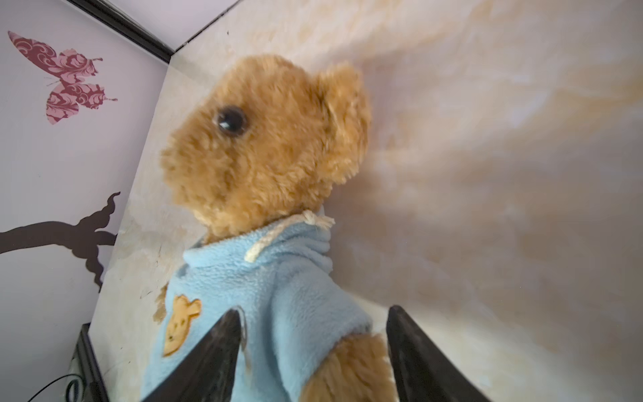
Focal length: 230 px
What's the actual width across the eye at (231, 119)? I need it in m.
0.017 m
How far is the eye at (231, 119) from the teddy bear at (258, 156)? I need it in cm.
2.5 cm
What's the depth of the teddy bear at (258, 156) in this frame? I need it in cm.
13.4 cm
